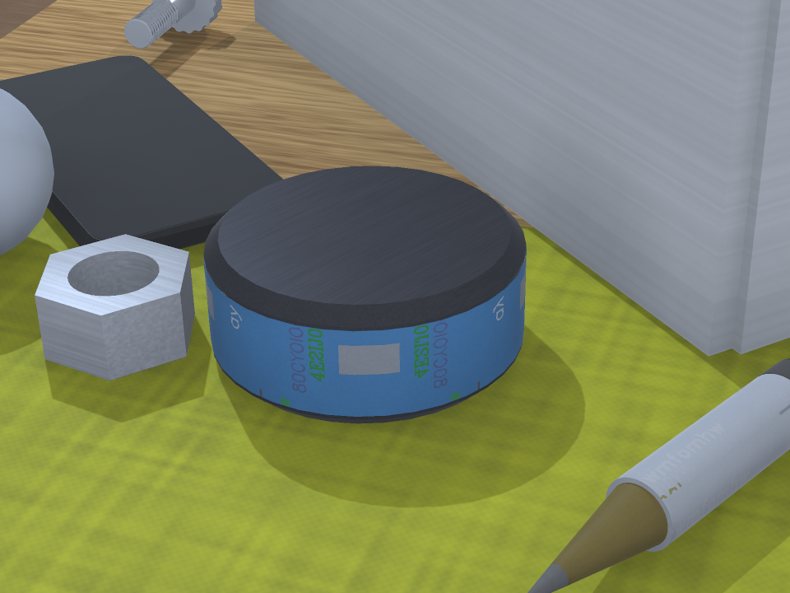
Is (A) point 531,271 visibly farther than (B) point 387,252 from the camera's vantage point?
Yes

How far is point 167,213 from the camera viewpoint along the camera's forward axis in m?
0.470

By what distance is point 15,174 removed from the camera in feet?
1.446

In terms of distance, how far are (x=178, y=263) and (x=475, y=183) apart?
0.120 m

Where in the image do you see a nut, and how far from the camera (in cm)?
(119,320), 40.3 cm

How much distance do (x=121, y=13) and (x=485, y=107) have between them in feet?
0.732

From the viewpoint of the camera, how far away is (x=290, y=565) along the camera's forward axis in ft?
1.131

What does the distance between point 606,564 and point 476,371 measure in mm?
76

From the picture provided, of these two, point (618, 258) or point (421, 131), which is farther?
point (421, 131)

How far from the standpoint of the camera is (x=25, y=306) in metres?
0.444

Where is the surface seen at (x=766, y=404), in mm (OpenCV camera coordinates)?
(88, 25, 364)

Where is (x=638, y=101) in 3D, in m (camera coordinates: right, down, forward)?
(0.065, -0.052, 0.409)

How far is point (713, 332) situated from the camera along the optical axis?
408 mm

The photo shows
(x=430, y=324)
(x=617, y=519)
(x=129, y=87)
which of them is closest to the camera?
(x=617, y=519)

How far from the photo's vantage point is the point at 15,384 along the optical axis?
40.9 centimetres

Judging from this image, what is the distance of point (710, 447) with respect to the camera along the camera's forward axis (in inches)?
13.79

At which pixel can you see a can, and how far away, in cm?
(365, 293), 37.8 cm

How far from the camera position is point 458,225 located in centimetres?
40.8

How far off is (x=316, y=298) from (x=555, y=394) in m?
0.070
